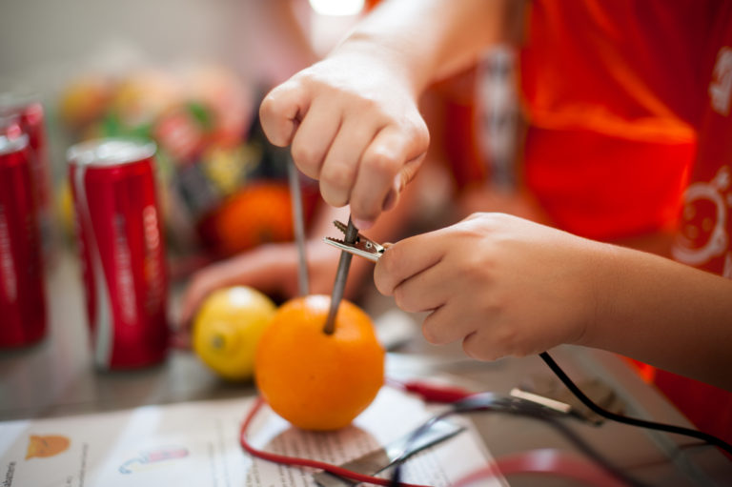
**Question:** I want to know how far the coca-cola can located at 120,250 is from the camera.
1. 0.57 m
2. 0.37 m
**Answer:** 1. 0.57 m

**Question:** I want to know how far the lemon located at 232,330 is from the camera.
1. 0.57 m
2. 1.13 m
**Answer:** 1. 0.57 m

**Question:** I want to know how far the orange located at 318,364 is from the camera.
1. 0.82 m
2. 0.50 m
**Answer:** 2. 0.50 m

**Question:** I want to know how far the point at 654,37 is from the camera.
1. 0.31 m
2. 0.60 m
**Answer:** 2. 0.60 m

**Question:** I want to know how far the point at 318,349 is from the camera.
1. 0.20 m
2. 0.31 m
3. 0.50 m
**Answer:** 3. 0.50 m

